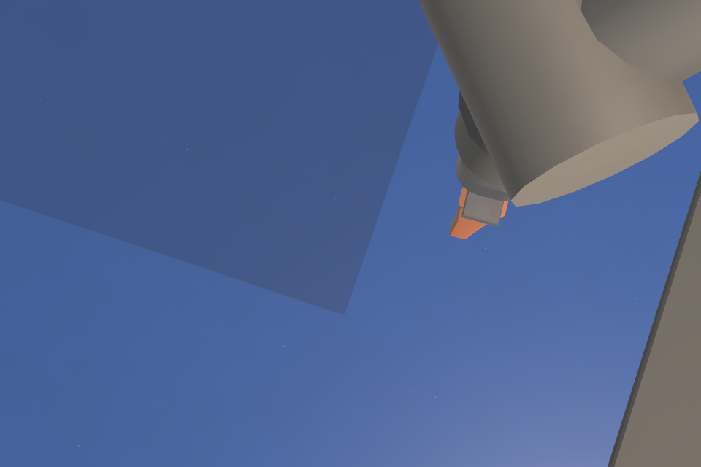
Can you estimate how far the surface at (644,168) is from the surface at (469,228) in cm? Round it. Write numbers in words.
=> eighty-three centimetres
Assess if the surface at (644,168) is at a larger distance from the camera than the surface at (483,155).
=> yep
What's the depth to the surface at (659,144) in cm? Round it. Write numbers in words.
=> one hundred eleven centimetres
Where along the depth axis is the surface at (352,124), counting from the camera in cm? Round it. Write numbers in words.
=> two hundred twelve centimetres
